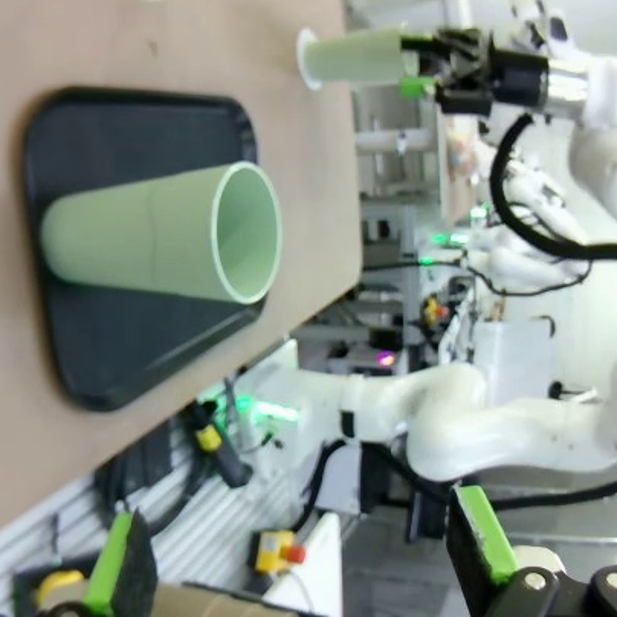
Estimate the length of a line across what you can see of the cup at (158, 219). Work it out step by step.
True size ≈ 7.2 cm
Edges: (151, 180), (172, 292)
Size in pixels = √((172 - 151)² + (292 - 180)²) = 114 px
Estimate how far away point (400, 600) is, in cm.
343.5
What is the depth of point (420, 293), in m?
2.176
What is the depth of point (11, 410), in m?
0.369
